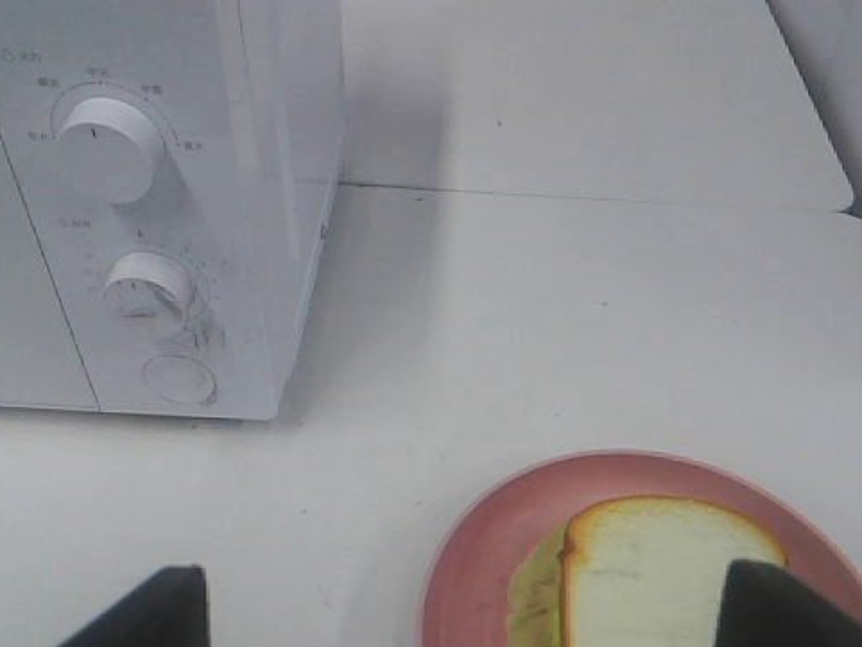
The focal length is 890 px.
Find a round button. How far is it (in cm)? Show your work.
Position in the image: (112, 147)
Edge pixels: (87, 194), (131, 106)
Size in the image = √((131 - 87)² + (194 - 106)²) = 98 px
Actual size ≈ 3.9 cm
Distance from the camera = focal length × actual size / size in the image = 890 × 3.9 / 98 = 35.4 cm
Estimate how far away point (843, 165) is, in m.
0.723
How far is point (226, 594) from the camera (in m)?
0.427
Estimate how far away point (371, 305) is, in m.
0.568
